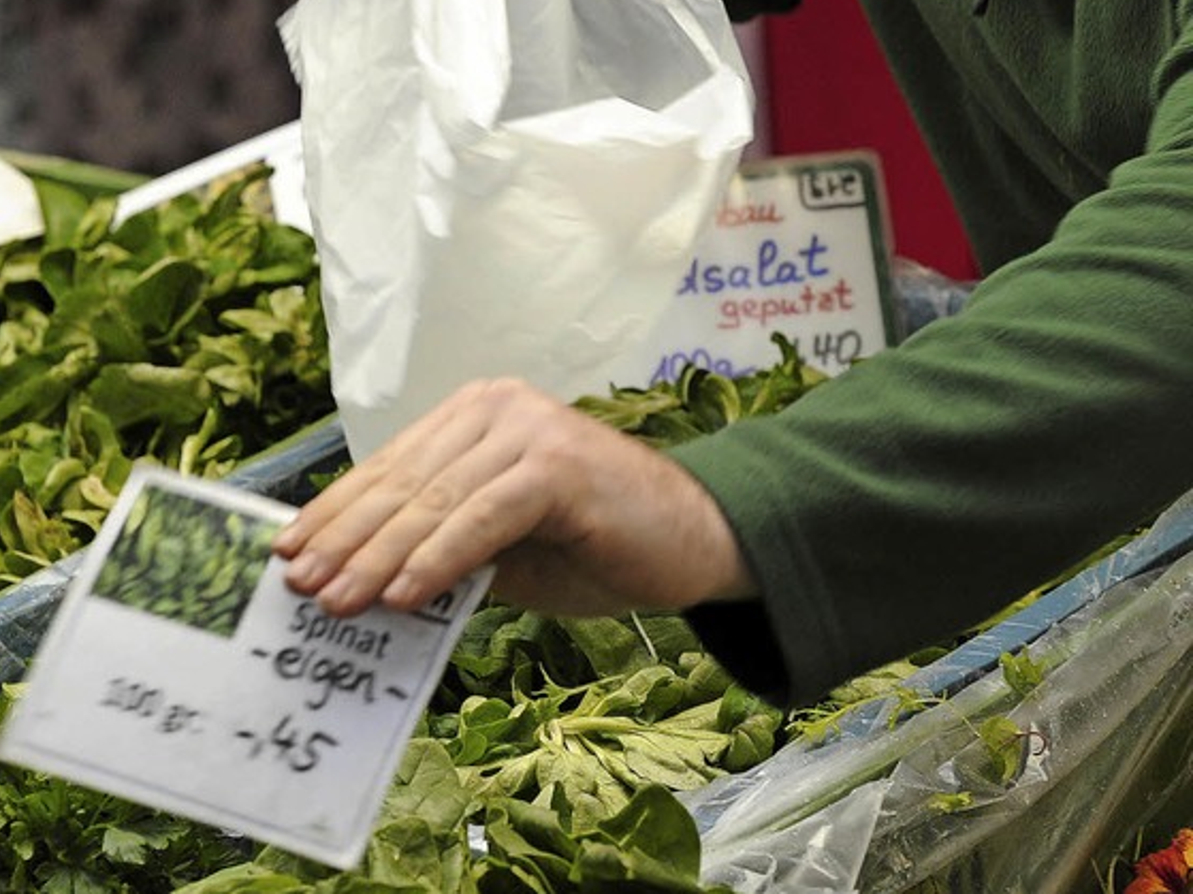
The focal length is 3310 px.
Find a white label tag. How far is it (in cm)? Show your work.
Location: (227, 677)
Edge pixels: (56, 617), (410, 732)
Size in pixels = sqrt((410 - 56)^2 + (732 - 617)^2) = 372 px
Real size ≈ 13.7 cm
Distance from the camera = focal length * real size / size in pixels = 3310 * 13.7 / 372 = 121.9 cm
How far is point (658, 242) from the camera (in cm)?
158.2
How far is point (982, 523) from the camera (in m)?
1.264
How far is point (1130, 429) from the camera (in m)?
1.268
